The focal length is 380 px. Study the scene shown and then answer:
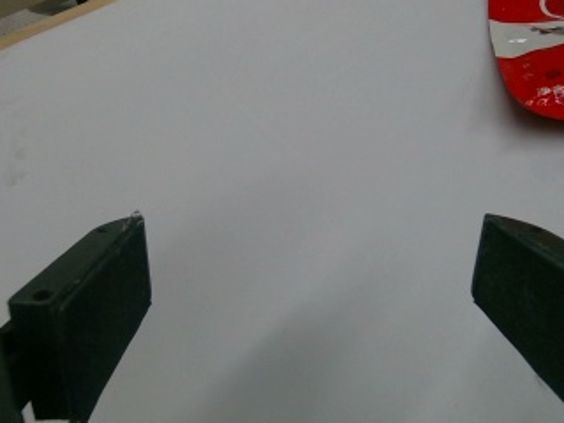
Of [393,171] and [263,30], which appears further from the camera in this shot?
[263,30]

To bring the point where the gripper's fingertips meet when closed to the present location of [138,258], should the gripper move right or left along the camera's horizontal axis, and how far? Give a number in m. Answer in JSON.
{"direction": "left", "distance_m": 0.039}

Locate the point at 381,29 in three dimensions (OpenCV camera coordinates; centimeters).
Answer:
(7.3, -13.4, 28.3)

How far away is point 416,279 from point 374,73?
0.15 m

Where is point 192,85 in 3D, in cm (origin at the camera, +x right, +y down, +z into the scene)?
(-6.2, -8.7, 26.3)

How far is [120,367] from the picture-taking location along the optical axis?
14.7 cm

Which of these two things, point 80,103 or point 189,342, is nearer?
point 189,342

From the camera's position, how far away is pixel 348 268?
164mm

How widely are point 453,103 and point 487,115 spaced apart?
0.064ft

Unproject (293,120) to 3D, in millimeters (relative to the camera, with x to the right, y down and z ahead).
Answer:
(7, -54, 228)

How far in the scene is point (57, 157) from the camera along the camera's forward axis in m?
0.23

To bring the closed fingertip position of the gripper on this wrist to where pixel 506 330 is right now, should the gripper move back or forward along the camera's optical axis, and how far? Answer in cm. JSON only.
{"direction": "back", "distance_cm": 2.7}

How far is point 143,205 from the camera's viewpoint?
0.20 metres

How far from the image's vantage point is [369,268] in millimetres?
163

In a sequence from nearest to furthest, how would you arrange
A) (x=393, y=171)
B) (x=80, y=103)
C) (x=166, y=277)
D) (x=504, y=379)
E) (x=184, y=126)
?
(x=504, y=379) < (x=166, y=277) < (x=393, y=171) < (x=184, y=126) < (x=80, y=103)

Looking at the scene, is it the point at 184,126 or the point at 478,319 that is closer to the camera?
the point at 478,319

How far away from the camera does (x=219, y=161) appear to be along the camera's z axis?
0.21 m

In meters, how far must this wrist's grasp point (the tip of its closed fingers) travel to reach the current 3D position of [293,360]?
0.06

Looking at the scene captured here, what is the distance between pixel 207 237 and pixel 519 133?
0.17 metres

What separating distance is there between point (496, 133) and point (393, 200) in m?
0.07

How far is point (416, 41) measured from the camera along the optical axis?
26.8 cm

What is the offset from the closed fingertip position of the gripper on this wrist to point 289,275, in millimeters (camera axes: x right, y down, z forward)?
(-3, 20, 51)

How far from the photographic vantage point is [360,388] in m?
0.14

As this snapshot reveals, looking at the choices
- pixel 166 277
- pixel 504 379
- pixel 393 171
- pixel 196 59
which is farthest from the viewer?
pixel 196 59

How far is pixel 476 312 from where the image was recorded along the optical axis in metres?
0.15

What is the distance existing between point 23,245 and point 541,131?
27.4cm

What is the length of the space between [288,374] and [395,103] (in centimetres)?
16.6
